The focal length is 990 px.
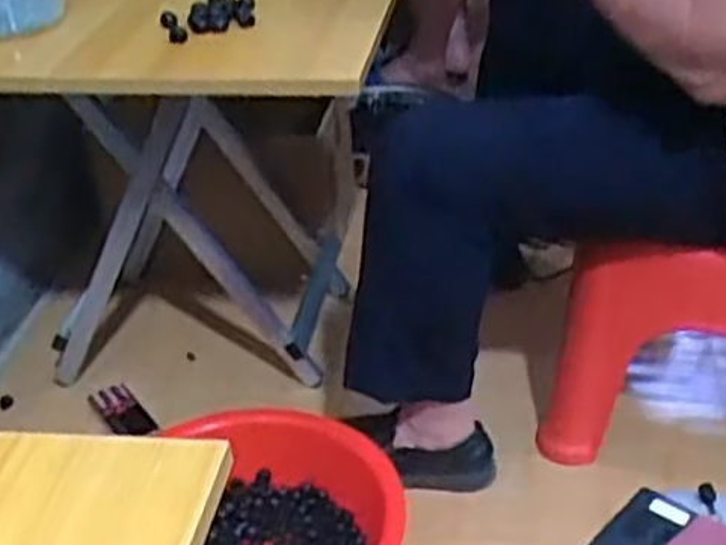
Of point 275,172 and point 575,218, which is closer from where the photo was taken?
point 575,218

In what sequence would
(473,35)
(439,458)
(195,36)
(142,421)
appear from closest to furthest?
(195,36)
(439,458)
(142,421)
(473,35)

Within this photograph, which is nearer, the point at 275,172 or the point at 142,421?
the point at 142,421

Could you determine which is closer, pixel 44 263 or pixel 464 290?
pixel 464 290

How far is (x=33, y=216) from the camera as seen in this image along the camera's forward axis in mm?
1608

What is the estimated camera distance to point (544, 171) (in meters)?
0.983

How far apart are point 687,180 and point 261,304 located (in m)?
0.587

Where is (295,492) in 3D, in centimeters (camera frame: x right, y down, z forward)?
(-7.9, 25.8, 114.8)

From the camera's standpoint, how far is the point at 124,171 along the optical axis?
1251mm

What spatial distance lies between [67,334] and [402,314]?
538mm

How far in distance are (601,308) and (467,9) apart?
136.7 centimetres

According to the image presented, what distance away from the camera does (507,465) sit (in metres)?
1.202

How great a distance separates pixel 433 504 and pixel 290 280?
1.728 ft

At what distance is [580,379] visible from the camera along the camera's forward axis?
3.831 ft

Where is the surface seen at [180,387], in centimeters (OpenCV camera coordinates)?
(-26.3, 16.8, 144.3)

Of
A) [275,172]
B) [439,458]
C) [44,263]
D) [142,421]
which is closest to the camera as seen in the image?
[439,458]

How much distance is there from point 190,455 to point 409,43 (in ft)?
6.018

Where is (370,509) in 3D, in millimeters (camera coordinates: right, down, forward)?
(8, 263, 1083)

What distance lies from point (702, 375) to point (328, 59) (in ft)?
2.151

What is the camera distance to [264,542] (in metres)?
1.113

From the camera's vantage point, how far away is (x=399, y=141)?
97.6cm

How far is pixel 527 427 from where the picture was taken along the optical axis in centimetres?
129.5

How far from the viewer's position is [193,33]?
3.427 feet
